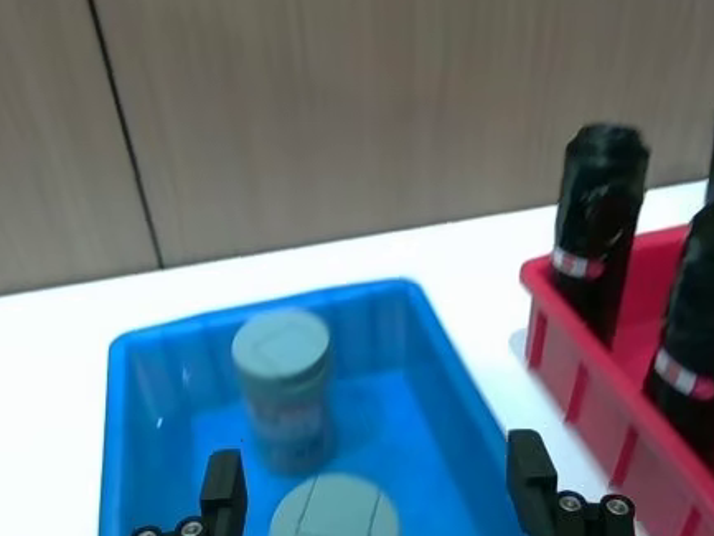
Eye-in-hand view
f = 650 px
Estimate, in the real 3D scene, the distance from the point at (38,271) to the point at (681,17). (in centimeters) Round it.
54 centimeters.
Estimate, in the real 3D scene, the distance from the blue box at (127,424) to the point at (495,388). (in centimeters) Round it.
22 centimeters.
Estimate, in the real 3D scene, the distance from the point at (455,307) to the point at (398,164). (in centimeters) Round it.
13 centimeters.
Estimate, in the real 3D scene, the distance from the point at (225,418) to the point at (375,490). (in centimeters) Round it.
16 centimeters.
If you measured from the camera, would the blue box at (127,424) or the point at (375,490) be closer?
The point at (375,490).
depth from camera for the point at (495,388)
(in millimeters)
406 millimeters.
